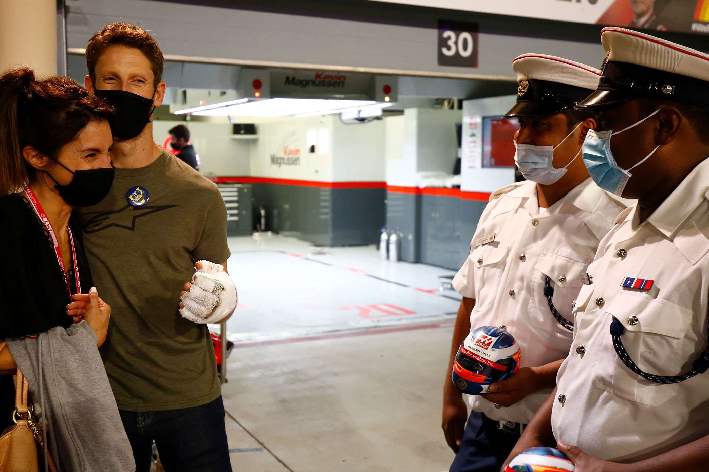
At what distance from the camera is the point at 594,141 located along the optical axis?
1472 millimetres

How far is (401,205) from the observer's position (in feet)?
33.4

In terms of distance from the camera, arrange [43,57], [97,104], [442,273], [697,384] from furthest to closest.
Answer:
[442,273] > [43,57] > [97,104] > [697,384]

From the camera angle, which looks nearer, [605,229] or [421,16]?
[605,229]

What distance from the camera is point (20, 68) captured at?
152 centimetres

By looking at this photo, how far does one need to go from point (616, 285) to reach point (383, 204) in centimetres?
1081

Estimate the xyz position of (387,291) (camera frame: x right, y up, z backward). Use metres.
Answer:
(0.38, -0.65, -7.98)

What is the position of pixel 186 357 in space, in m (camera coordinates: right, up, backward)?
(-0.45, -0.32, -1.81)

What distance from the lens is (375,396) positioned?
4419mm

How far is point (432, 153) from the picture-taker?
32.7ft

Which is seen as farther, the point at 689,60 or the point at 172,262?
the point at 172,262

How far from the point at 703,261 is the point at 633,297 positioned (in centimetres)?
14

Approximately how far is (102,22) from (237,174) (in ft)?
34.6

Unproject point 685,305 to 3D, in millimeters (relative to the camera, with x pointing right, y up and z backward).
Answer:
(597, -126, -1245)

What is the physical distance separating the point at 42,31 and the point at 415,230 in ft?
23.0

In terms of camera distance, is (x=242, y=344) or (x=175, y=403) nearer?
(x=175, y=403)

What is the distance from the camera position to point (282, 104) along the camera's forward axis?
319 inches

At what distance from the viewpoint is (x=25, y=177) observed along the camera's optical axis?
1517 millimetres

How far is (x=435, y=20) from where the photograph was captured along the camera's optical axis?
16.4 feet

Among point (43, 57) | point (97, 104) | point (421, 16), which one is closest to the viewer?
point (97, 104)

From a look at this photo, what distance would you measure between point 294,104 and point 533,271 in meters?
6.44

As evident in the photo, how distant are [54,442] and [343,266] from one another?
27.7 feet

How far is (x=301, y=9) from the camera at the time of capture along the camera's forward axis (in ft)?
14.9
